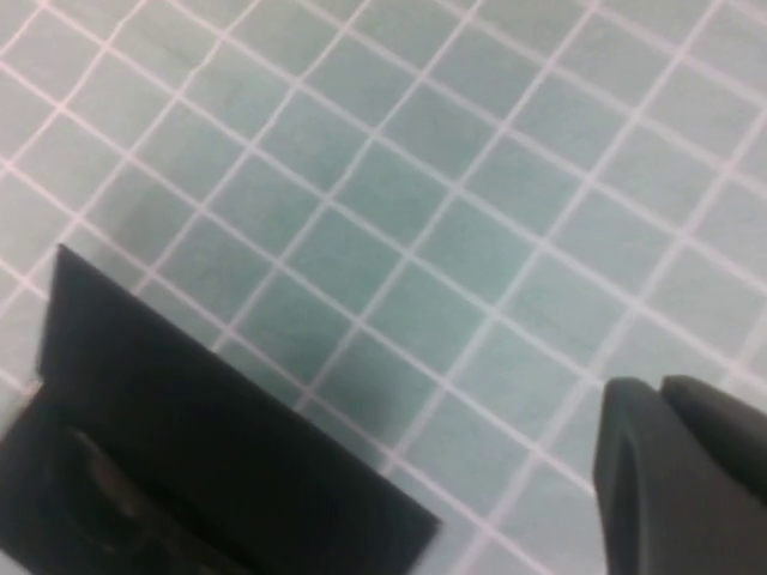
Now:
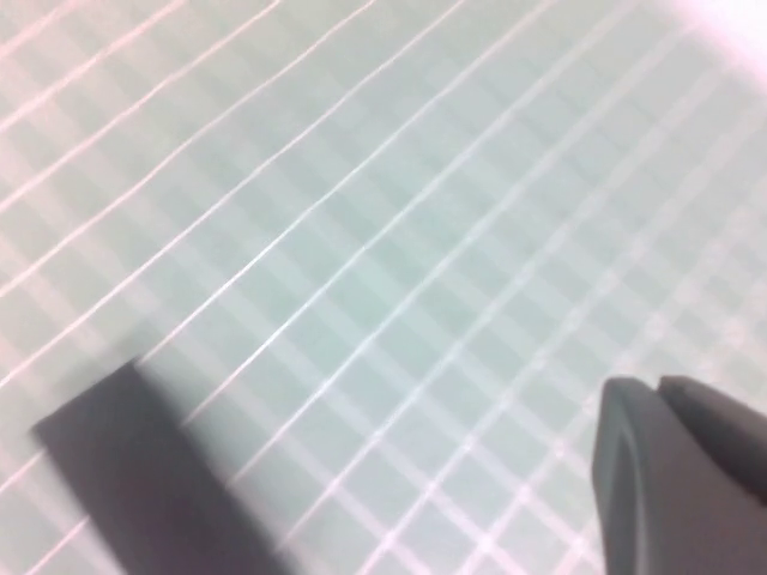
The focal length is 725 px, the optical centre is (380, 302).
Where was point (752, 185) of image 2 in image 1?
out of view
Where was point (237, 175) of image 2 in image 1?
[173, 82]
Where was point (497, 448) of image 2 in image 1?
[571, 397]
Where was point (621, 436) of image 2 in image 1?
on the gripper
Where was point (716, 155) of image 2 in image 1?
out of view
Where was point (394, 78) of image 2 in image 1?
out of view
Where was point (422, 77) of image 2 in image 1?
out of view
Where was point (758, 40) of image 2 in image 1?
out of view
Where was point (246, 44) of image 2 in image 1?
out of view
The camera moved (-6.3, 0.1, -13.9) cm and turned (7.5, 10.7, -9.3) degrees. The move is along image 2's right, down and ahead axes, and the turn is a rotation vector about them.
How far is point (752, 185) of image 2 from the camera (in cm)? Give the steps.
Same point in image 1: out of view, so can't triangulate
Estimated depth ≈ 56.7 cm
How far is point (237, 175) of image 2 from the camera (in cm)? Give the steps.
Same point in image 1: (173, 82)
Lens distortion: small
Without the rotation = (173, 82) rotated by (-7.5, -10.7, 9.3) degrees = (60, 128)
Disparity in x = 60 - 237 = -177 px
Pixels from centre = 60 - 380 = -320 px
Depth = (focal length · move right - pixels from centre · move ahead) / disparity = (725 · (-6.3) - (-320) · (-13.9)) / (-177) = (-4567.5 - 4448) / (-177) = -9015.5 / (-177) = 50.9 cm
